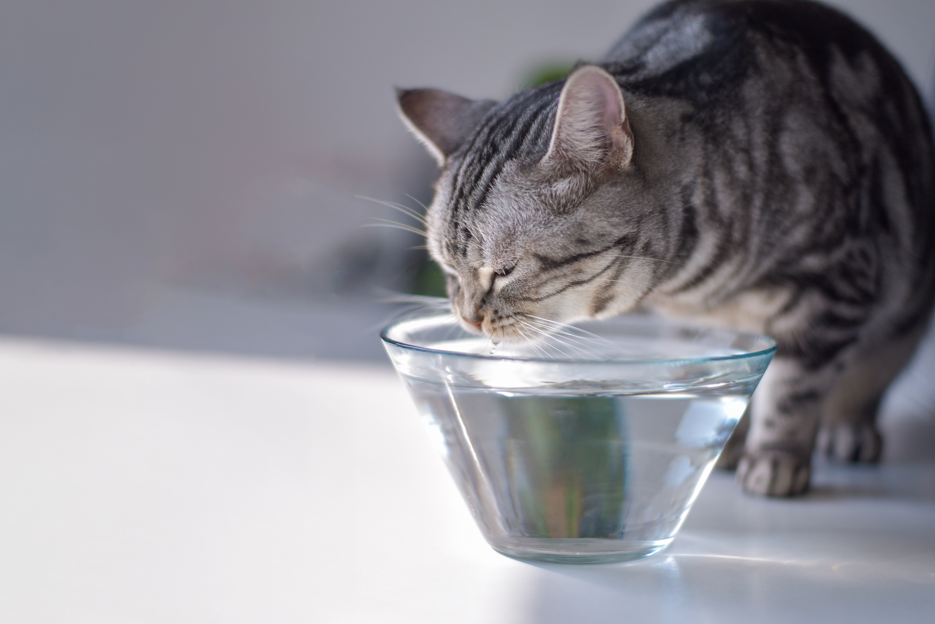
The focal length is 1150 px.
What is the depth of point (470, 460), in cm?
53.4
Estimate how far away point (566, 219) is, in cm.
59.9
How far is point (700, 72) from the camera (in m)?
0.658
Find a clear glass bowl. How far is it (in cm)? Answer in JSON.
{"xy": [580, 427], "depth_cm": 51.4}
